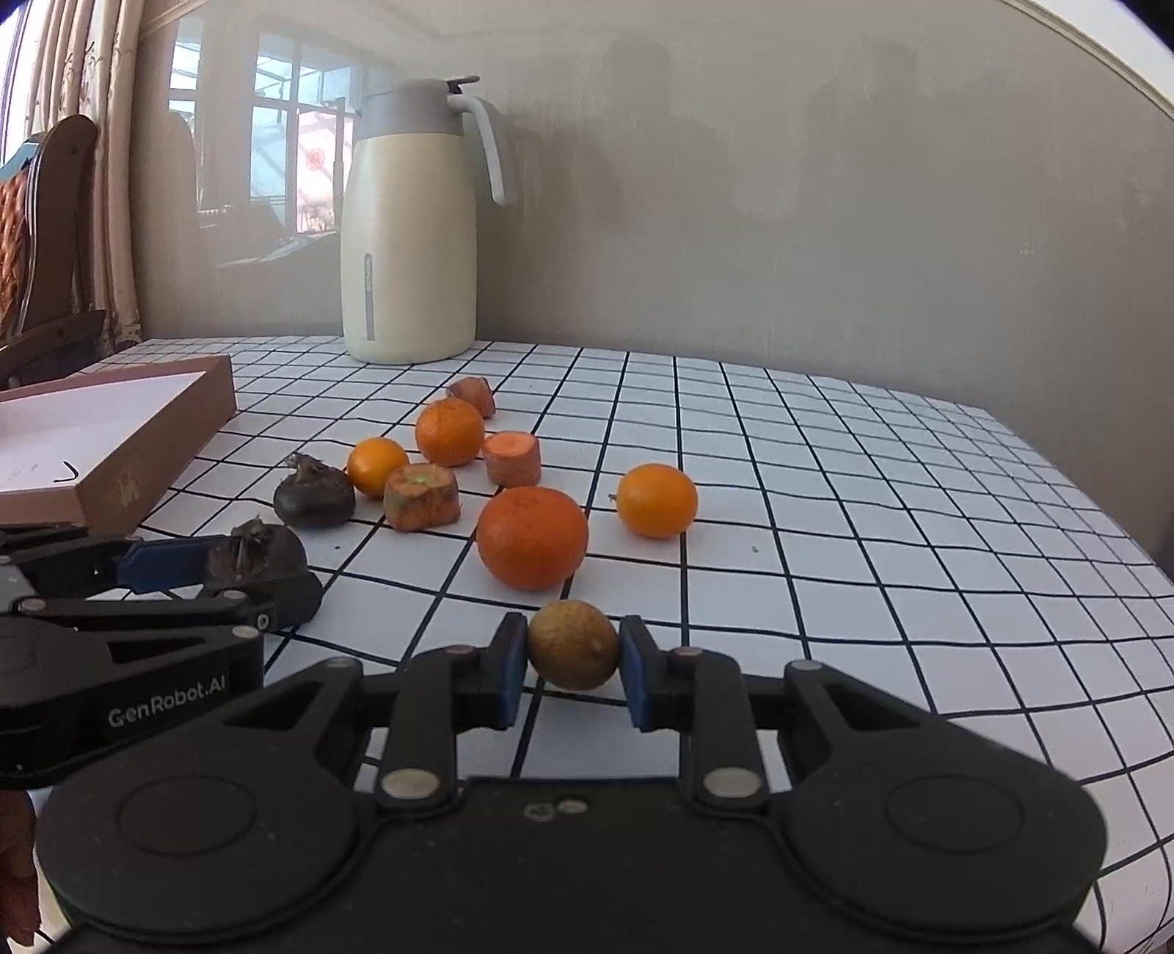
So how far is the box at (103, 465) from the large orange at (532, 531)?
Roughly 216 mm.
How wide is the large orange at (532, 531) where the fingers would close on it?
42 mm wide.
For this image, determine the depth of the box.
194 mm from the camera.
